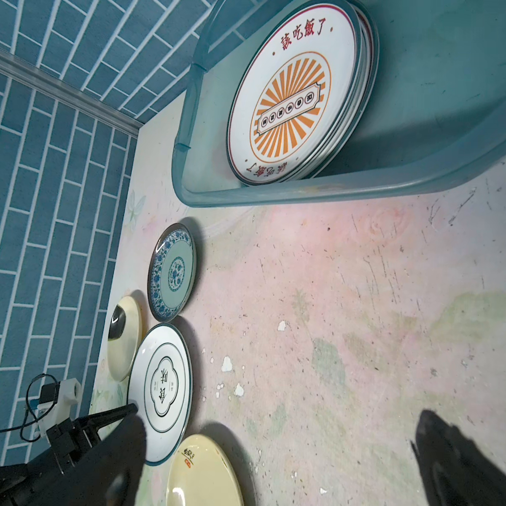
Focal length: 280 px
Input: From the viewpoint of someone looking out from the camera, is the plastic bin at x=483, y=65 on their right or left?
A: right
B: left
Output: A
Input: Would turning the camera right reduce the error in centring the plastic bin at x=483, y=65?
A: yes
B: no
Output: A
